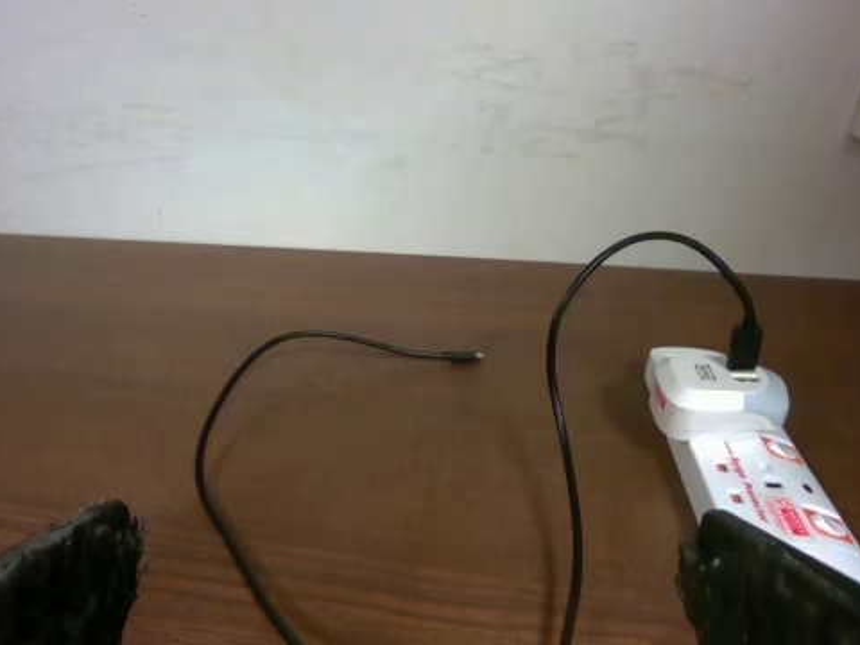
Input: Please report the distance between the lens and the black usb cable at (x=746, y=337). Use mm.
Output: 334
